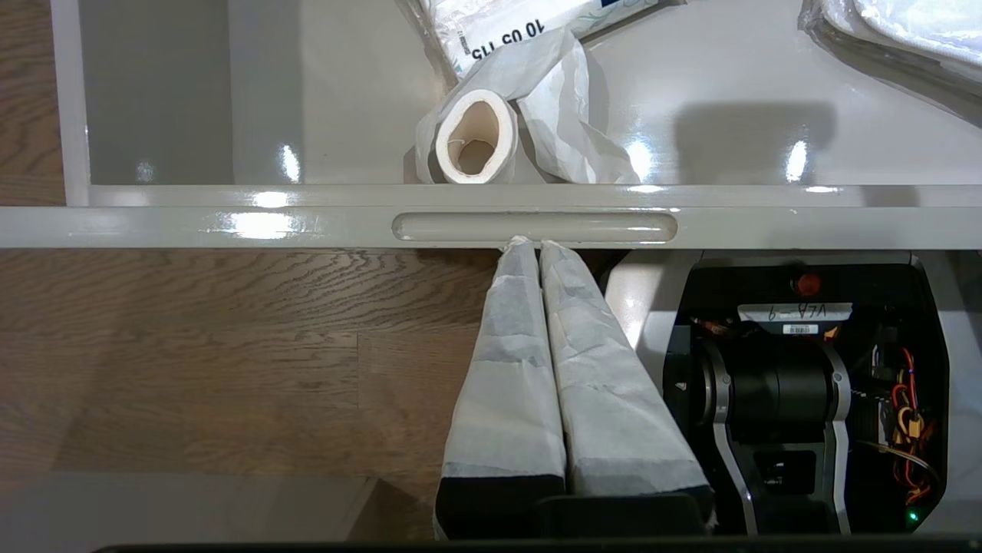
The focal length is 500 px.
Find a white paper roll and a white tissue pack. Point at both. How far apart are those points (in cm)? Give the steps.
White paper roll: pixel (479, 131), depth ≈ 34.1 cm
White tissue pack: pixel (476, 25), depth ≈ 37.7 cm
Gap in the image plane ≈ 9.3 cm
Depth gap = 37.7 - 34.1 = 3.6 cm
Distance = √(gap in the image plane² + depth gap²) = √(9.3² + 3.6²) = 10.0 cm
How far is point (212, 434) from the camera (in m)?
0.852
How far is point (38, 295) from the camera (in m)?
0.846
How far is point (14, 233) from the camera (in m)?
0.215
